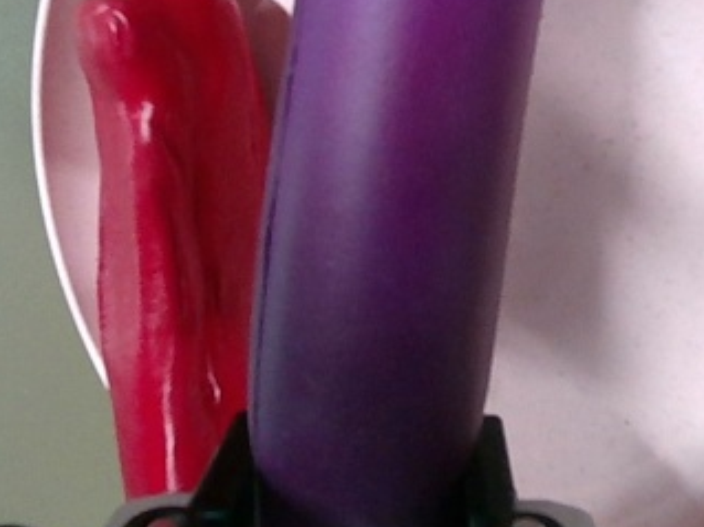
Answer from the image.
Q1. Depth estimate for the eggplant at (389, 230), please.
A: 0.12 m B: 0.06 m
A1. A

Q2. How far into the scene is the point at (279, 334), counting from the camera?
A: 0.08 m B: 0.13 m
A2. B

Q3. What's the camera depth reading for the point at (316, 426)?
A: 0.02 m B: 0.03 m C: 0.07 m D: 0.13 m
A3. D

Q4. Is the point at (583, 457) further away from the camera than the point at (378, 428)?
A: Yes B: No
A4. A

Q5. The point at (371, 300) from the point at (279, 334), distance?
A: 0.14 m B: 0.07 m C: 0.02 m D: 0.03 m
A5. C

